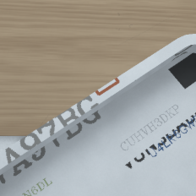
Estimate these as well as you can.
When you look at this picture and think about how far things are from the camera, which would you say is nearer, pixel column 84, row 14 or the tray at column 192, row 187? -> tray at column 192, row 187
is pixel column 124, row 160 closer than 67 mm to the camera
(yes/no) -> no
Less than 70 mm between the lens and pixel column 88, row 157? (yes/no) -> no
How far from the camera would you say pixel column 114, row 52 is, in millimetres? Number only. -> 194
